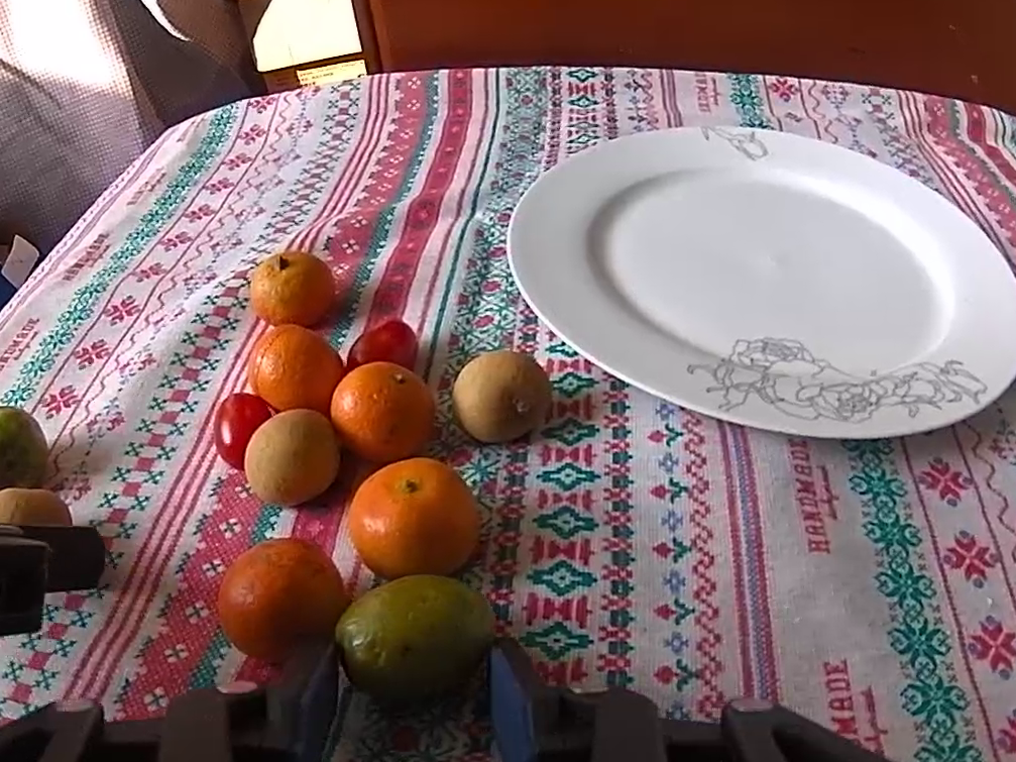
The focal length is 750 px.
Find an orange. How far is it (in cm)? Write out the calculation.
Position in the image: (281, 597)
Endpoints: (222, 629), (338, 571)
Apparent span = √((338 - 222)² + (629 - 571)²) = 130 px
True span ≈ 3.2 cm
Distance from the camera = focal length × true span / apparent span = 750 × 3.2 / 130 = 18.5 cm
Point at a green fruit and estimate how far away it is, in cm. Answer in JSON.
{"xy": [416, 638], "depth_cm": 14.1}
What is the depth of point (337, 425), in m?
0.215
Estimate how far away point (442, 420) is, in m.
0.233
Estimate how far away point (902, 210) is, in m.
0.257
